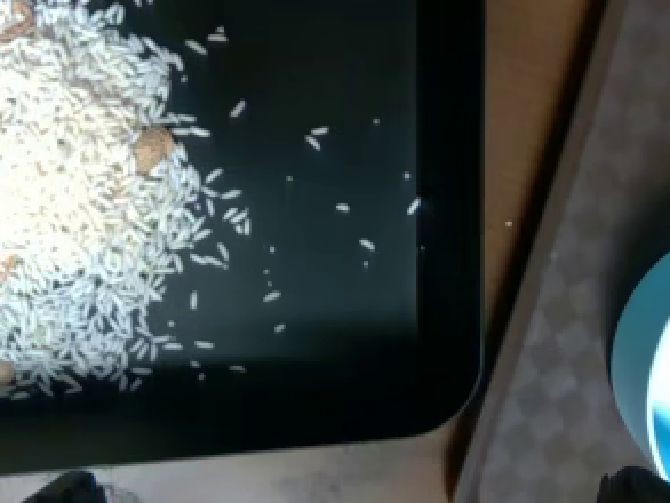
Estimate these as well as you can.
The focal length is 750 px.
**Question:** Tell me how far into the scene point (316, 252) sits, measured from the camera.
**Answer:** 26.3cm.

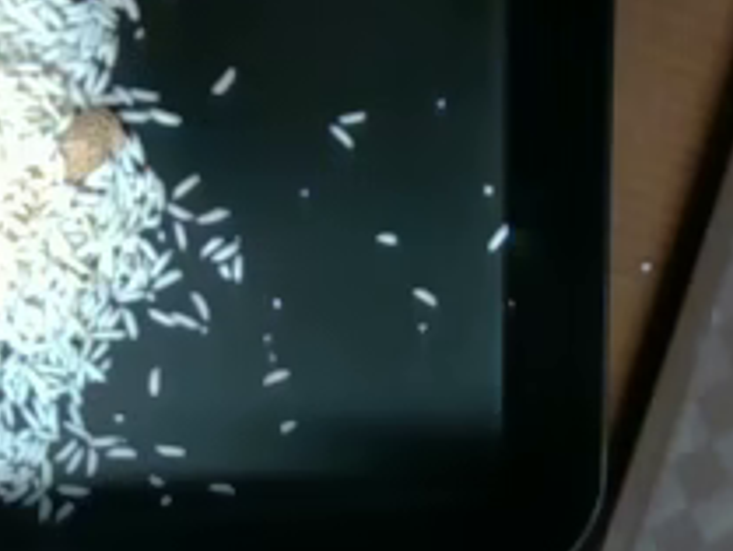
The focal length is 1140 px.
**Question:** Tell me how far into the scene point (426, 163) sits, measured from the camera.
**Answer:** 25.8cm.

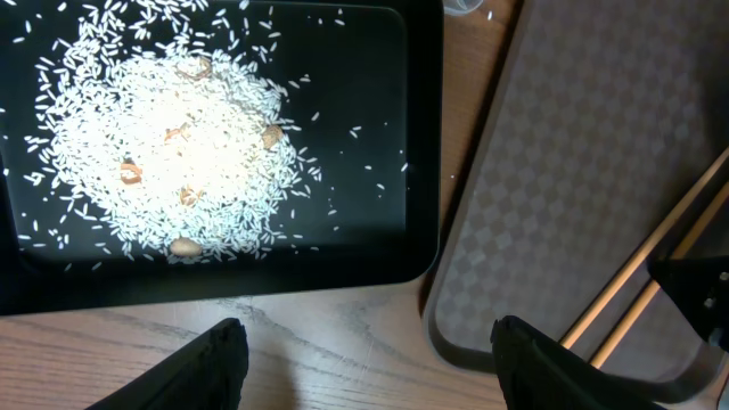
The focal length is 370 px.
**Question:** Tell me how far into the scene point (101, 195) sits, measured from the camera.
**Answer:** 22.9cm.

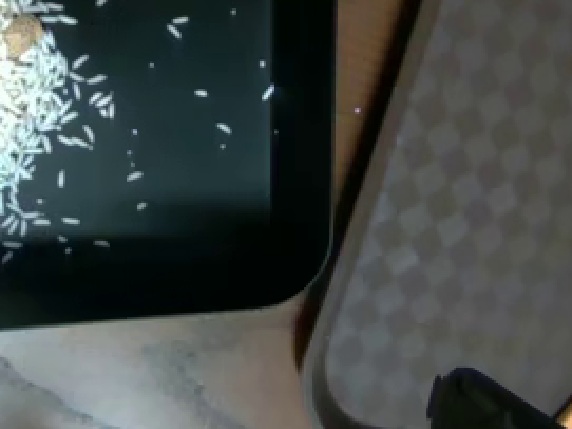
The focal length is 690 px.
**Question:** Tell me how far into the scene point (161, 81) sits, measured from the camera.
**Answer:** 24.7cm.

